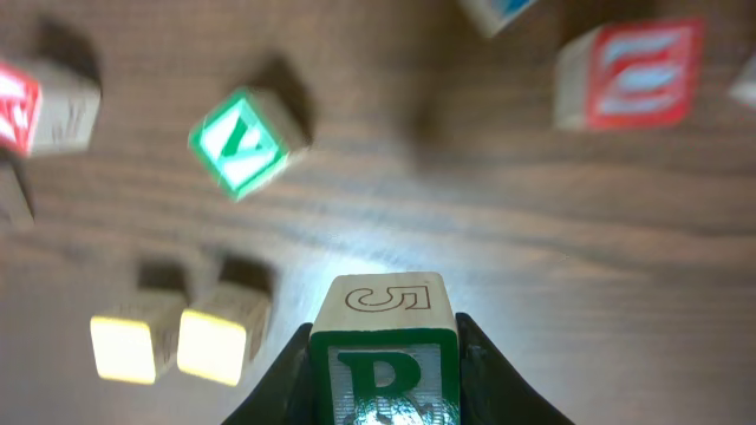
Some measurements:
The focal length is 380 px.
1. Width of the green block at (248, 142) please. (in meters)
0.037
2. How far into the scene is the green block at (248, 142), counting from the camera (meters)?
0.142
